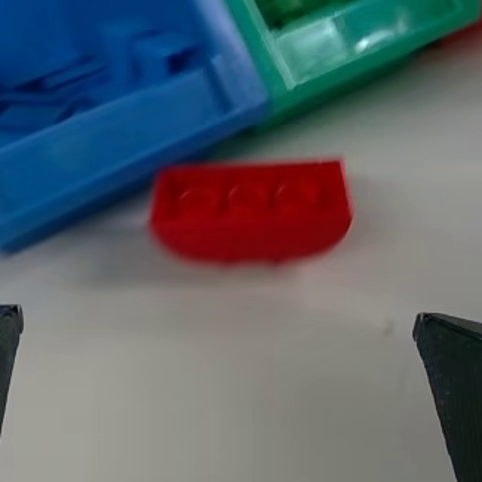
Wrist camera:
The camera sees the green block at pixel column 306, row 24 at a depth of 22.5 cm.
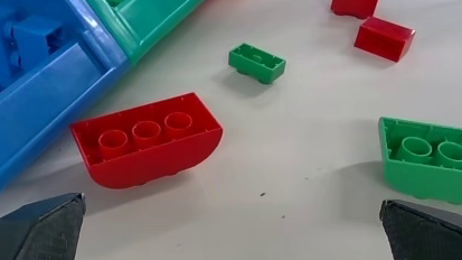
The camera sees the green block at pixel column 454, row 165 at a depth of 18.8 cm.
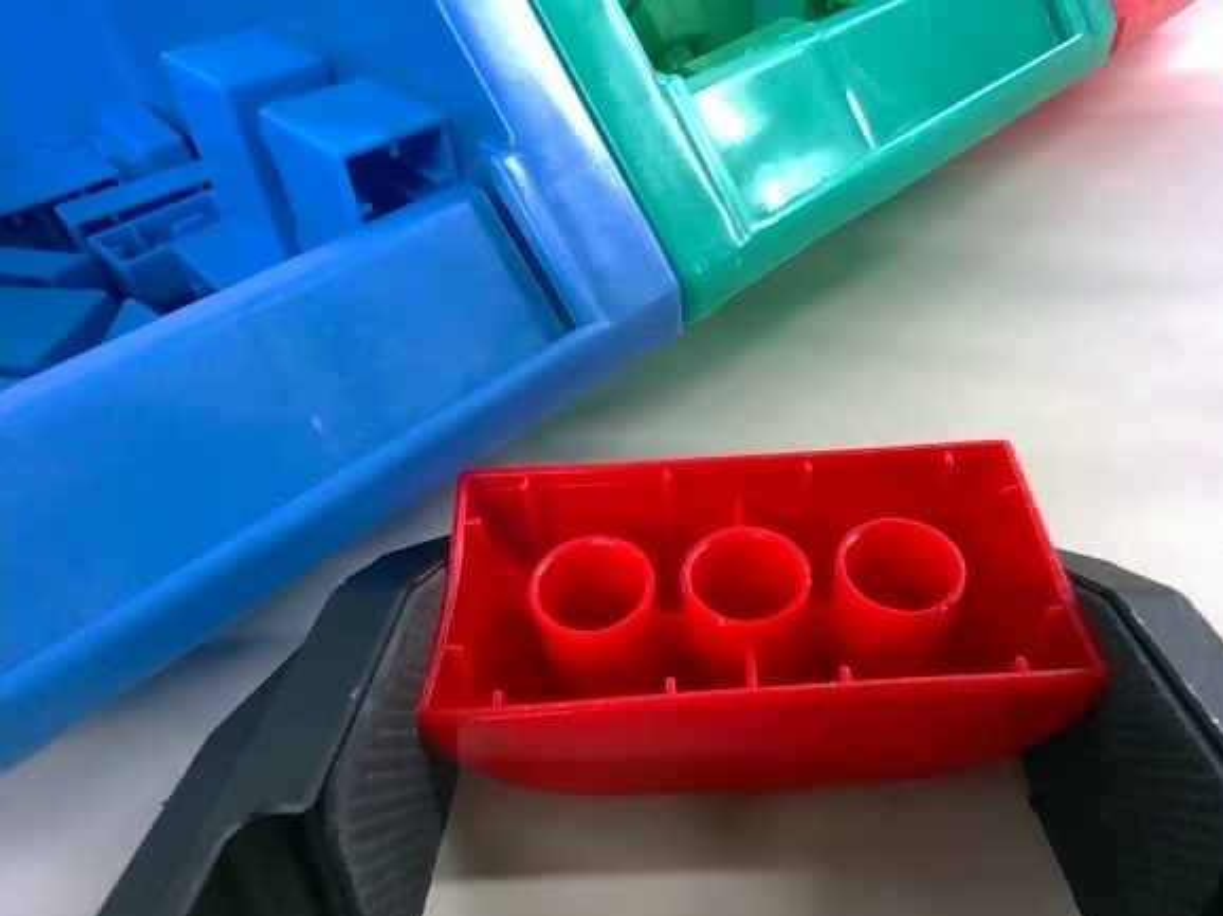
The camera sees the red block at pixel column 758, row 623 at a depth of 7.6 cm.
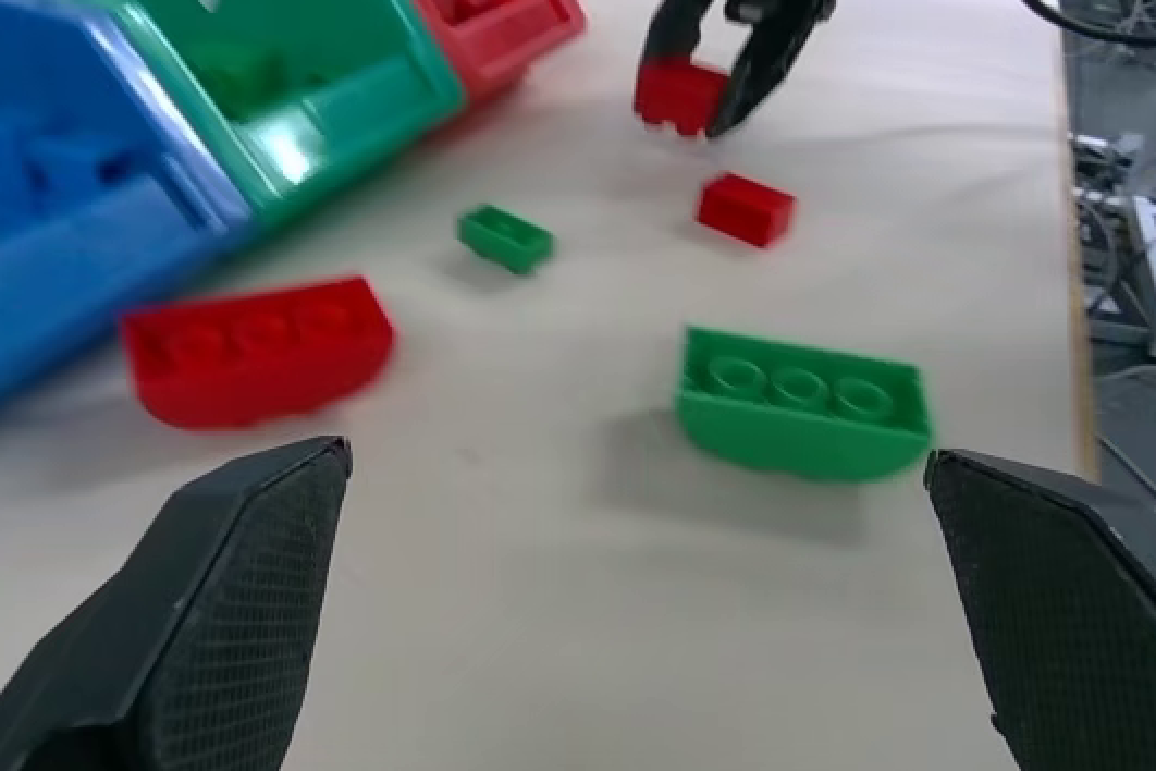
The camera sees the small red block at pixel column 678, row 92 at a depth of 36.4 cm.
